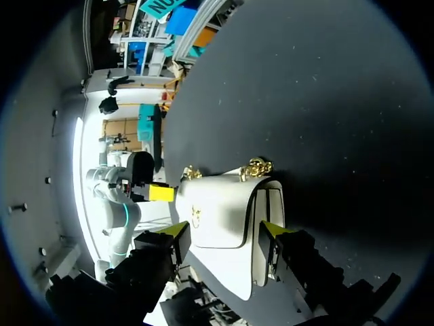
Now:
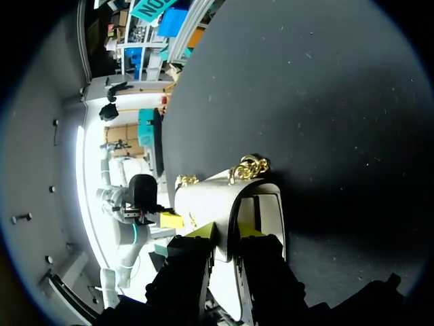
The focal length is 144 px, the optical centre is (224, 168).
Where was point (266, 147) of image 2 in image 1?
[270, 150]
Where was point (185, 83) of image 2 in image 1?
[192, 85]
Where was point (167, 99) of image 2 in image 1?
[168, 95]
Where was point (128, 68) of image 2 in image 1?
[130, 62]
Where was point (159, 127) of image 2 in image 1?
[158, 123]
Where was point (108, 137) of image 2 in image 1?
[107, 130]
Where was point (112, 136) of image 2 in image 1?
[110, 130]
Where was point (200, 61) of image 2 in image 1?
[209, 63]
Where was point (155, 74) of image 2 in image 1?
[157, 70]
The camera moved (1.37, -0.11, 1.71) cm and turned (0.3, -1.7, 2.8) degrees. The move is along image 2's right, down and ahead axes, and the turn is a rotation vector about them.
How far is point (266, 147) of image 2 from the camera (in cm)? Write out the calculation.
Match in image 1: (270, 150)
Lens distortion: small
Without the rotation = (270, 150) rotated by (-0.3, 1.7, -2.8) degrees = (274, 148)
Parallax in x = 274 - 266 = 8 px, too small to triangulate
Estimated depth ≈ 12.5 cm
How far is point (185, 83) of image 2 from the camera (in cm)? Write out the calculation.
Match in image 1: (192, 85)
Lens distortion: too large to triangulate
Estimated depth ≈ 31.6 cm
